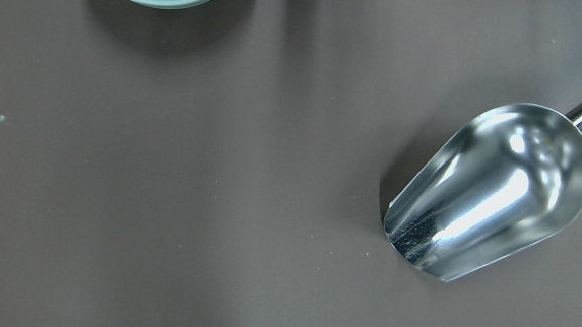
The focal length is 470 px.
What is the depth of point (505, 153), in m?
0.340
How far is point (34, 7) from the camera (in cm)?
36.6
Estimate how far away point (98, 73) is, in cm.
36.2
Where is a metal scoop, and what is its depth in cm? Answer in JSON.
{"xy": [499, 189], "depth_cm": 33.6}
